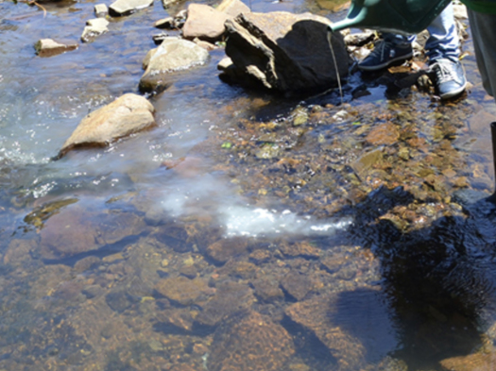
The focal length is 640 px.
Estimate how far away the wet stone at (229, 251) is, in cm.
287.9
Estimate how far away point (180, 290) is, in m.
2.646
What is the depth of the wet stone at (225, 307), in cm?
254.9
